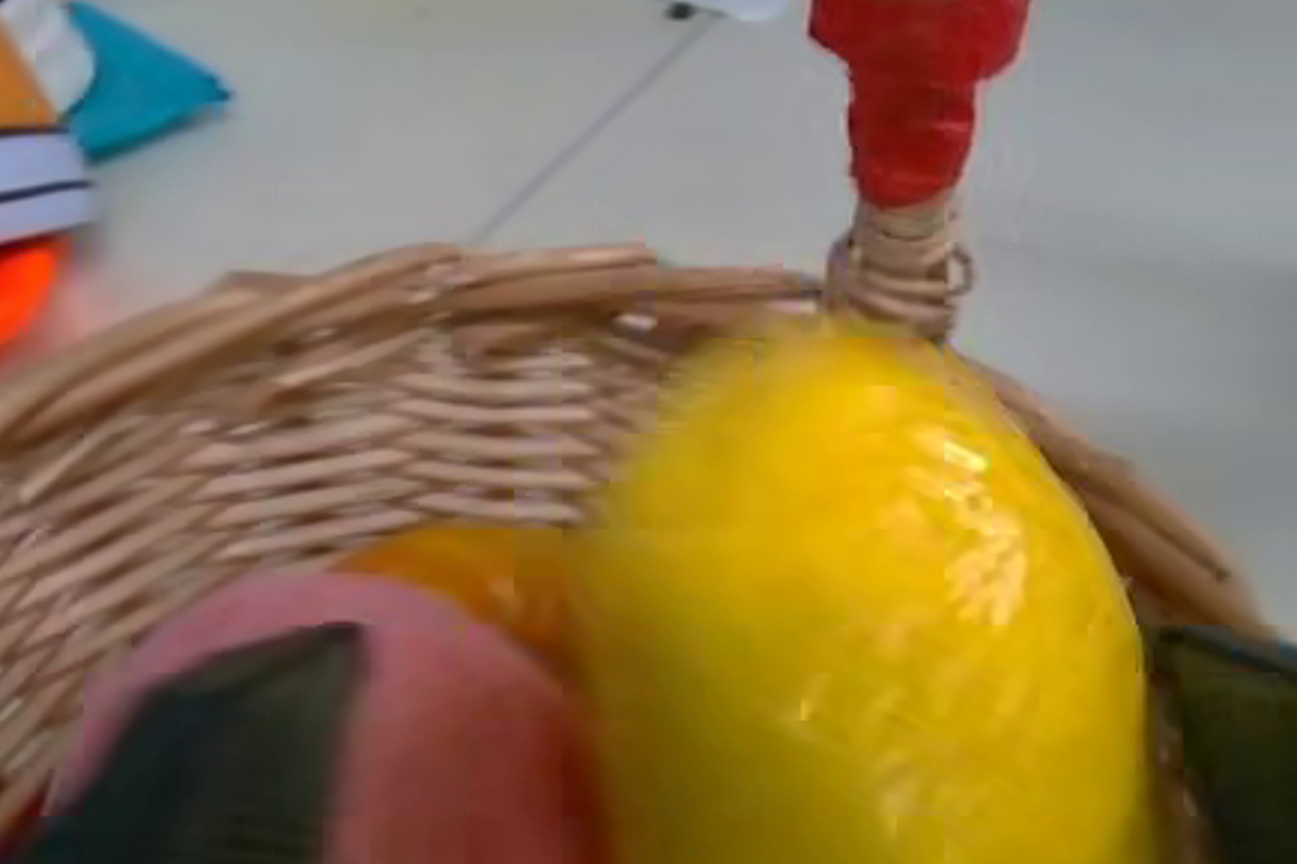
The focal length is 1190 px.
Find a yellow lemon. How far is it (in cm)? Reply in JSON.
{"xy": [868, 644], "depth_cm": 8.5}
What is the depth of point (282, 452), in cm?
19.1
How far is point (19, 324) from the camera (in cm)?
30.9
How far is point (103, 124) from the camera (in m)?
0.398
